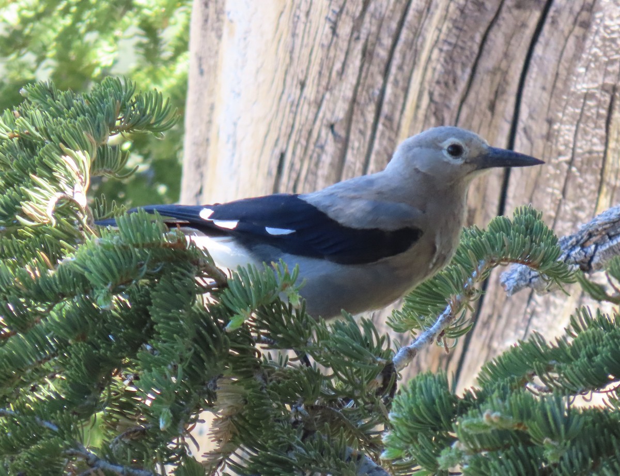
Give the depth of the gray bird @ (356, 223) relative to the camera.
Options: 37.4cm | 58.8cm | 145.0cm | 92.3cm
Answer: 58.8cm
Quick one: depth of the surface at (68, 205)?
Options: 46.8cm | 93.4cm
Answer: 46.8cm
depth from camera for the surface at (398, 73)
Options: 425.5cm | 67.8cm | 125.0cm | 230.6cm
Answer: 67.8cm
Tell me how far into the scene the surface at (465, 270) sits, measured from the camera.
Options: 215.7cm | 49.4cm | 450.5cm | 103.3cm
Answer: 49.4cm
